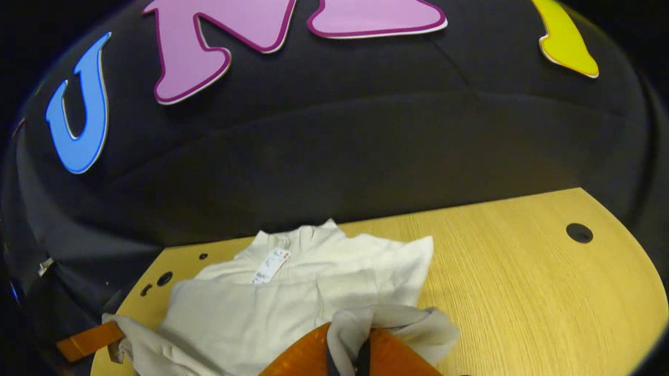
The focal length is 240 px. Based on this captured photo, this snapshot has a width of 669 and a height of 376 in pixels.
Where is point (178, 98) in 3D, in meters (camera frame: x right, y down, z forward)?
(-0.196, -0.138, 0.230)

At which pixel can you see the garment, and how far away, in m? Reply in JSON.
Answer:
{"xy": [284, 297], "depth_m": 0.285}

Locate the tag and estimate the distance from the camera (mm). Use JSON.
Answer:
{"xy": [270, 267], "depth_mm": 355}

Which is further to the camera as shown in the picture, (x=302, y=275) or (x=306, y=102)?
(x=302, y=275)

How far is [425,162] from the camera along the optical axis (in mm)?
323

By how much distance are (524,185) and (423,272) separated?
0.292m

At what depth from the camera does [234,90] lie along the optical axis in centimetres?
24.6

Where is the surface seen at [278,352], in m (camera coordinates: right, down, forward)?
(-0.068, 0.207, 0.198)

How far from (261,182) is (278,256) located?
5.65 inches

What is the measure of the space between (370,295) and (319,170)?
8.08 inches

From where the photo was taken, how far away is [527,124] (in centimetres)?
25.4

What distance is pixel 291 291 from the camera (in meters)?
0.293

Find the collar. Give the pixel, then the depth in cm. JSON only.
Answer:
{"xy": [300, 234], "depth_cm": 41.3}

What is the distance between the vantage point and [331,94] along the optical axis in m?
0.257

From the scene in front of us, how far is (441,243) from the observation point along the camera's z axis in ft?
1.049

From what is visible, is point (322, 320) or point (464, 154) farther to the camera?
point (464, 154)

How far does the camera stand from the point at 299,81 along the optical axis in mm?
244

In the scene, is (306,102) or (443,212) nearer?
(306,102)

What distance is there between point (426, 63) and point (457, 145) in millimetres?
139

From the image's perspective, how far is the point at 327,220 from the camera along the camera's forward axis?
0.424 metres
